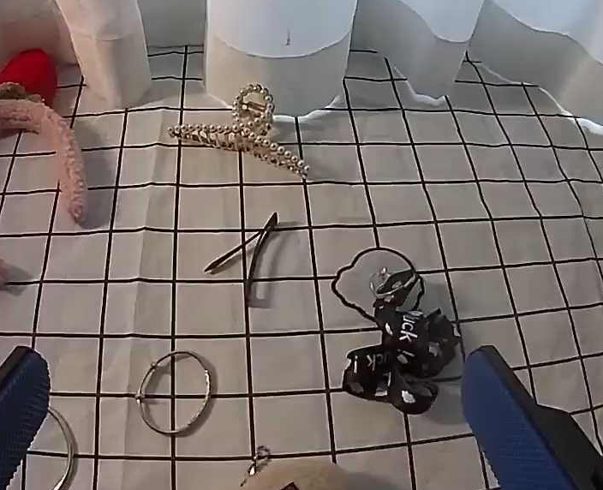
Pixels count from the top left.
Length of the straight line joining point [112, 43] and point [166, 368], in centimeters?
=> 24.3 centimetres
For the log: distance between point [166, 397] and point [444, 53], in centimeters?
=> 33.9 centimetres
Point [470, 332] is how far from the camera, in centimeters?
=> 34.9 centimetres
Is the camera more than 90 centimetres away from point [444, 53]? (Y/N)
=> N
i need the depth for point [166, 397]
Measure in centimeters.
=> 30.7 centimetres
distance from camera to point [166, 368], in centimeters?
=> 31.6 centimetres
How far into the scene is point [456, 373], counting from the camera, in centimeters?
=> 33.3 centimetres
